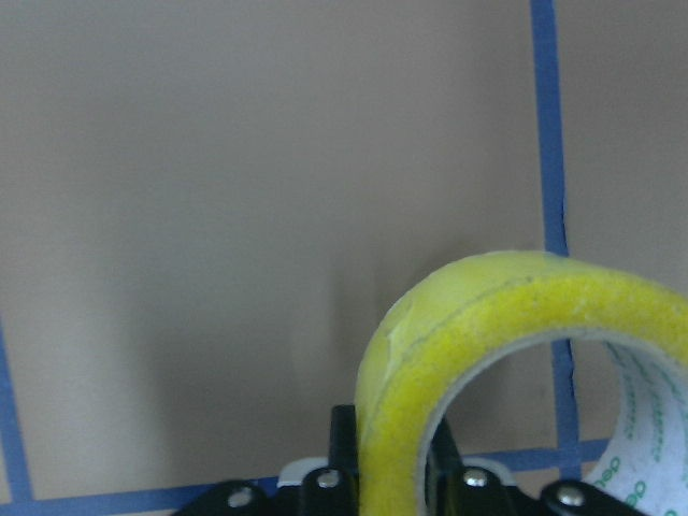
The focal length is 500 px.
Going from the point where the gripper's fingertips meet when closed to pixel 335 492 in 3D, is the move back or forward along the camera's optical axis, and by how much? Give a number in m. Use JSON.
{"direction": "back", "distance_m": 0.052}

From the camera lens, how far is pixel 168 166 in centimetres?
20.1

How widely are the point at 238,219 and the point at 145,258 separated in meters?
0.041

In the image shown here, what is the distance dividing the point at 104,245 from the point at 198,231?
0.039 metres

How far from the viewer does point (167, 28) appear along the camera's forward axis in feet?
0.643

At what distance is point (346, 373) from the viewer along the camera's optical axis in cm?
21.2

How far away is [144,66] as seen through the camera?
0.197 metres

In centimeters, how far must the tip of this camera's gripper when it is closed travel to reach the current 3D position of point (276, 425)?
6.9

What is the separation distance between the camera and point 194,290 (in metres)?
0.207

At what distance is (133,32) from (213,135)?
1.97 inches

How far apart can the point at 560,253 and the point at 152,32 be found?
188 mm

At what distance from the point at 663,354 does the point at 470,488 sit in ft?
0.204

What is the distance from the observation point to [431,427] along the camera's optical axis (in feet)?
0.410

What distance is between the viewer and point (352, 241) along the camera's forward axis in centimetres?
20.6

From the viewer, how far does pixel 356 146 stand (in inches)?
7.97

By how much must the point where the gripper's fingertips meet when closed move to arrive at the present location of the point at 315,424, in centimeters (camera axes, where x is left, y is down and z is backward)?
(2.6, 1.3, -5.4)

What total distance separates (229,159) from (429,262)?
0.303ft

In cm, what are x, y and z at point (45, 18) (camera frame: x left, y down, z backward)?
(11.8, -9.5, -19.4)

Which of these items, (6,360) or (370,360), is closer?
(370,360)

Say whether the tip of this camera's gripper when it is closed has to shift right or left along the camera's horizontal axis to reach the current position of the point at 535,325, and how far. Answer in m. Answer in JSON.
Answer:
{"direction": "right", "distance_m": 0.033}

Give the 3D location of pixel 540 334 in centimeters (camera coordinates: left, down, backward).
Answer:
(-4.7, 1.8, -12.1)

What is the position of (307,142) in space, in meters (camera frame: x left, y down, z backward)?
(0.016, -0.048, -0.202)

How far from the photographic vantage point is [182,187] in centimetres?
20.2

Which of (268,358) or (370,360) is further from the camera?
(268,358)
